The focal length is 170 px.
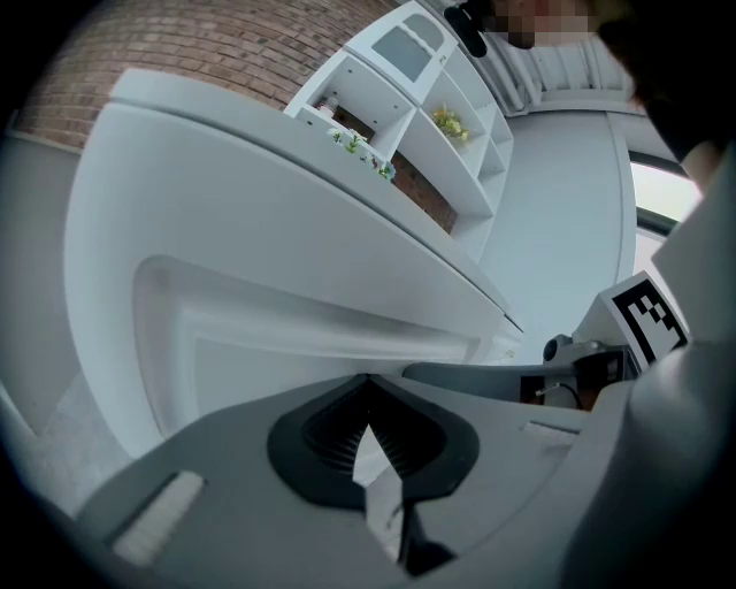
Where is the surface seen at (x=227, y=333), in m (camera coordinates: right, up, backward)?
(-0.068, -0.021, -0.070)

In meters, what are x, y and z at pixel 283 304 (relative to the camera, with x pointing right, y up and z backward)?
(-0.043, -0.007, -0.084)

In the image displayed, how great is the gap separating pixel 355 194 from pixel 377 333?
0.276 ft

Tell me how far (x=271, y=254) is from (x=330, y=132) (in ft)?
1.000

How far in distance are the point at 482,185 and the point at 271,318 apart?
1260 millimetres

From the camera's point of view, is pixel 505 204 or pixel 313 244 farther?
pixel 505 204

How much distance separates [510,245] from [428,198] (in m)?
0.649

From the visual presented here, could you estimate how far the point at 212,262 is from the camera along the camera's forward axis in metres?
0.057

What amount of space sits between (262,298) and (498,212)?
1.530 metres

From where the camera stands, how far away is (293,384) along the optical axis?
0.288 feet

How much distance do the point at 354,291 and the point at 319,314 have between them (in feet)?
0.079

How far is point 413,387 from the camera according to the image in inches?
3.47

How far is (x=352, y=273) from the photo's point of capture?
92 mm

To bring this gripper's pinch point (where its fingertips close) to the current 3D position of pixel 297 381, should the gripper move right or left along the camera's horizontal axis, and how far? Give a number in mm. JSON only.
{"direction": "left", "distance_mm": 48}

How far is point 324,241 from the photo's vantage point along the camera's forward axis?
0.261 ft

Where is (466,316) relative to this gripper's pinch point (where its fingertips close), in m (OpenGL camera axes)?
(0.085, 0.028, -0.038)

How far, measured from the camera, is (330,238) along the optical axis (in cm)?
8.1

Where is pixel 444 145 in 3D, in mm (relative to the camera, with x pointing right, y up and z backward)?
(293, 549, -514)

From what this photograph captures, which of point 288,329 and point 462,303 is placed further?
point 462,303

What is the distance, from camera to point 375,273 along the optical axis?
0.098m

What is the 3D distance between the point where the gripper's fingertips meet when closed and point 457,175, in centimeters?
88.4

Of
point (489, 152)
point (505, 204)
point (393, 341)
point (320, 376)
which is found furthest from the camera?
point (505, 204)

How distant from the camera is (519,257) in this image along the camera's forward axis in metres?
0.905

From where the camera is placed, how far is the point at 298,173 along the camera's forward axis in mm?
64

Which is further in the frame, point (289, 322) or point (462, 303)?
point (462, 303)

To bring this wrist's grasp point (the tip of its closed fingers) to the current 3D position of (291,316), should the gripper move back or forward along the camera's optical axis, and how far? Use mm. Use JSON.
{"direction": "back", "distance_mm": 22}

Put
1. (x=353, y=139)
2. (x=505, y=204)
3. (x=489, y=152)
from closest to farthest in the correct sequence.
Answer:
1. (x=353, y=139)
2. (x=489, y=152)
3. (x=505, y=204)
